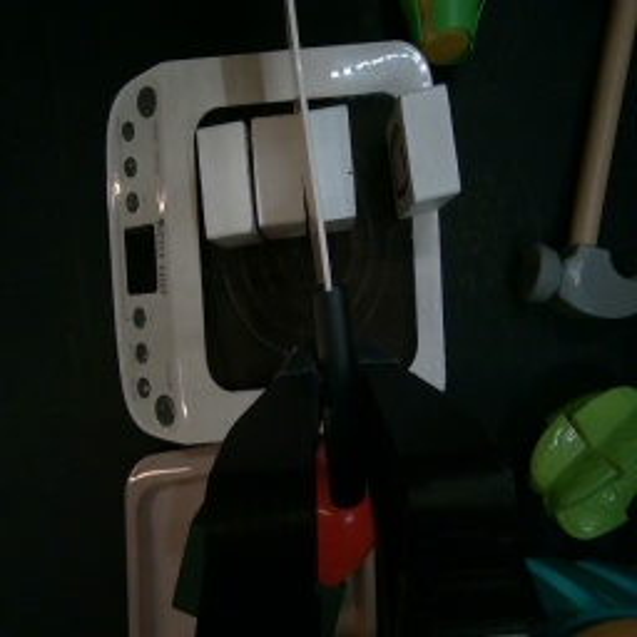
The picture puts the spot at pixel [267, 128] at a depth of 20.0cm.
The spot at pixel [128, 192] lies at roughly 22.4cm from the camera.
Taking depth into account, the spot at pixel [469, 130] and the spot at pixel [1, 123] are 30.0cm apart.
The camera depth at the spot at pixel [1, 123] is 24.4cm.
The camera depth at the spot at pixel [103, 511] is 24.3cm.
